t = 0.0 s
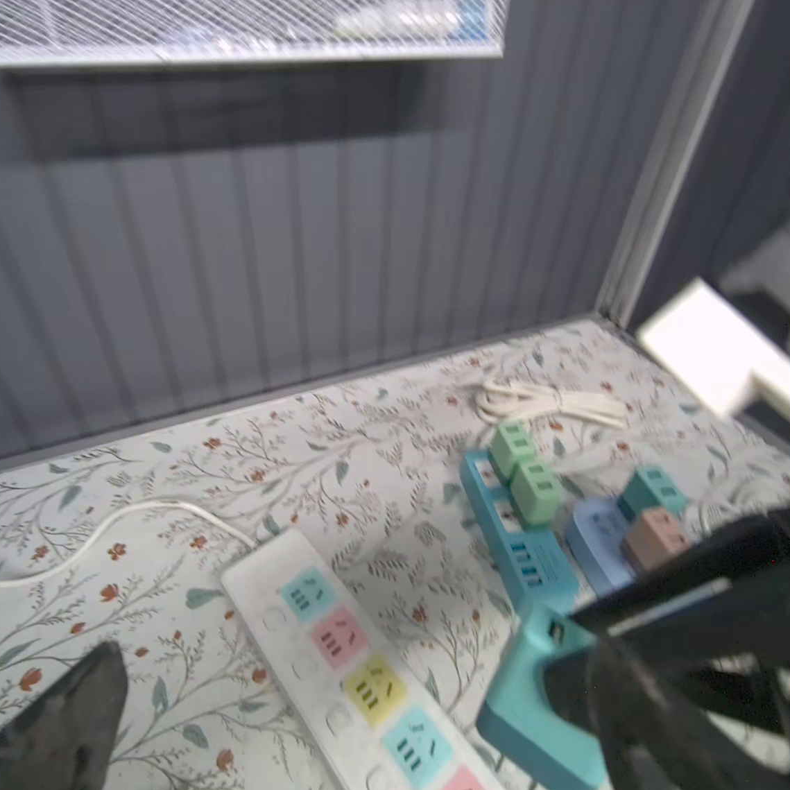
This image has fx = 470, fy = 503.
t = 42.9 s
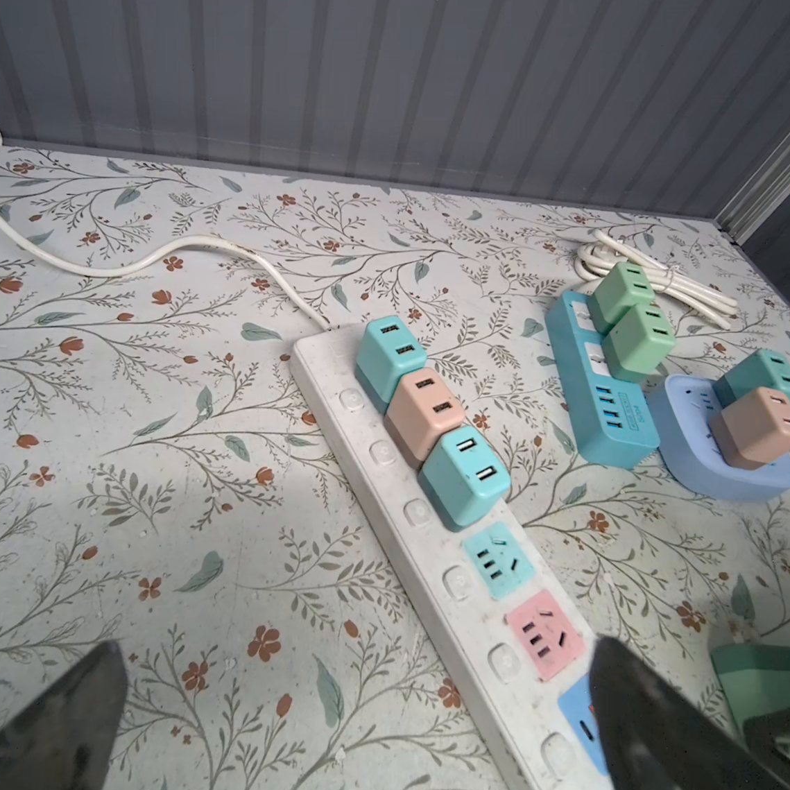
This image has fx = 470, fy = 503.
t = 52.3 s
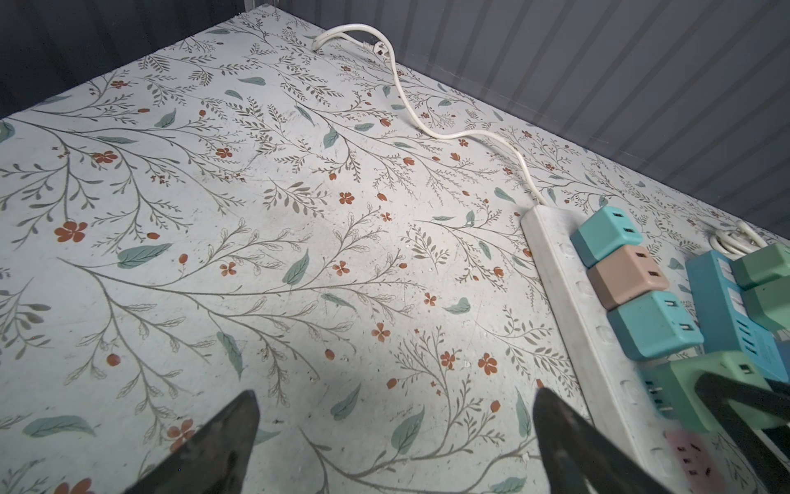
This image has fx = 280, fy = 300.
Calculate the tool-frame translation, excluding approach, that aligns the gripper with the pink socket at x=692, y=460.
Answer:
8.5 inches right; 5.2 inches down
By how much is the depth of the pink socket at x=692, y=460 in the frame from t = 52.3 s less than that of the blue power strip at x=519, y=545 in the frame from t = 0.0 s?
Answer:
8.4 inches
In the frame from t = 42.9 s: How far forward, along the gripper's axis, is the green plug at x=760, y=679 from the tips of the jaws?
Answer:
4.8 inches
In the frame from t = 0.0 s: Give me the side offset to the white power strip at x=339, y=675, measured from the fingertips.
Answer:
0.4 inches left
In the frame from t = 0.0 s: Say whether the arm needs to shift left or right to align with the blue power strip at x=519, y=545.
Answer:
right
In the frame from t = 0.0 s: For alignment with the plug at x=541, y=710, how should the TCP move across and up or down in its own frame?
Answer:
2.5 inches right; 2.7 inches down
